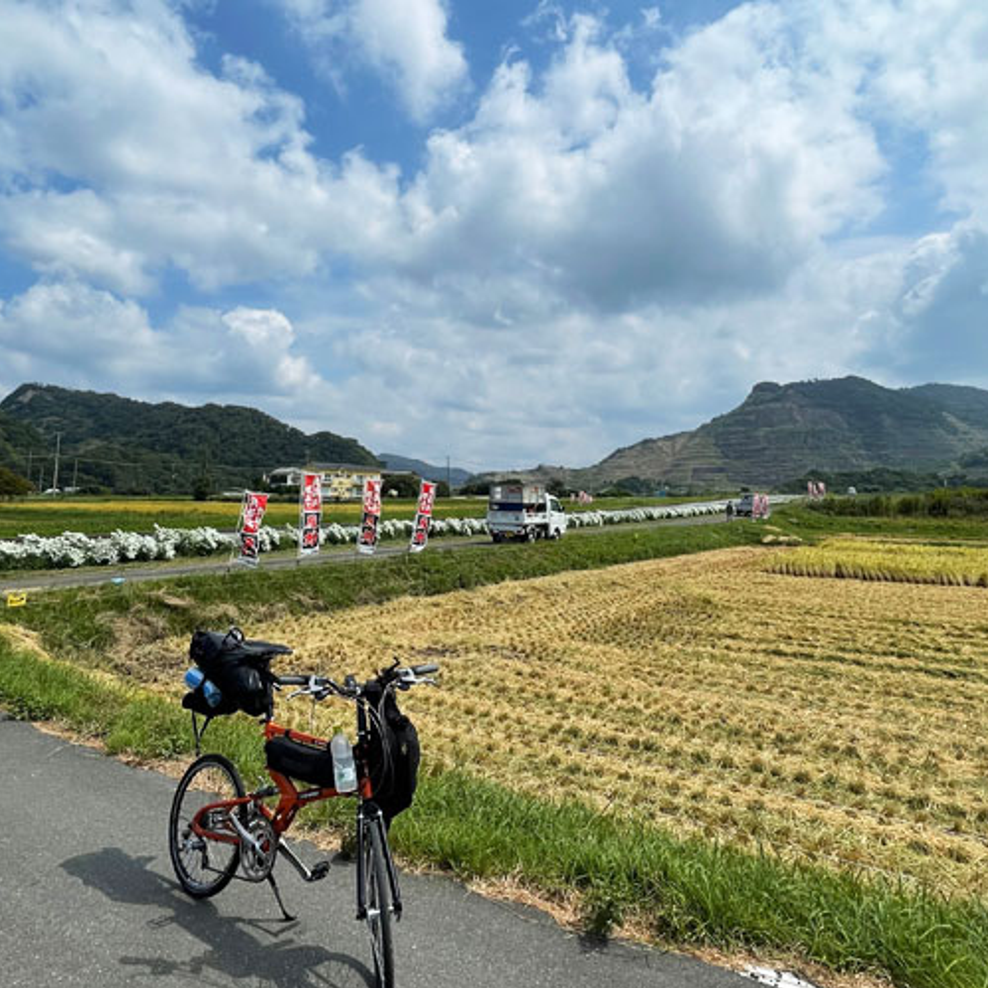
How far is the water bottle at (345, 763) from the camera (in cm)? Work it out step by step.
Edges: (339, 732), (346, 794)
Real size: about 24.1 cm
Size in the image = sqrt((346 - 339)^2 + (794 - 732)^2) = 62 px
Focal length: about 790 px
Distance = focal length * real size / size in the image = 790 * 24.1 / 62 = 307.1 cm
